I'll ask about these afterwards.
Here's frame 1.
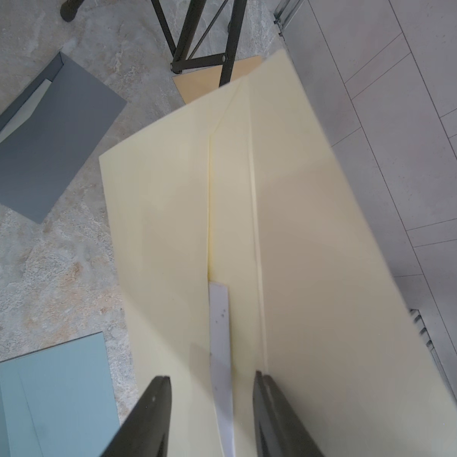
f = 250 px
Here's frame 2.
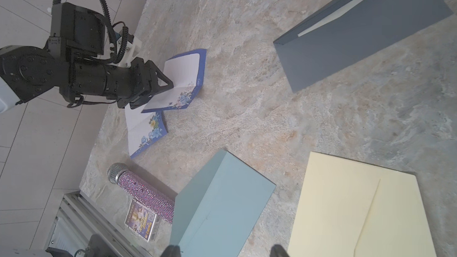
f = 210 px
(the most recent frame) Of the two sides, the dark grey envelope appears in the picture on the right.
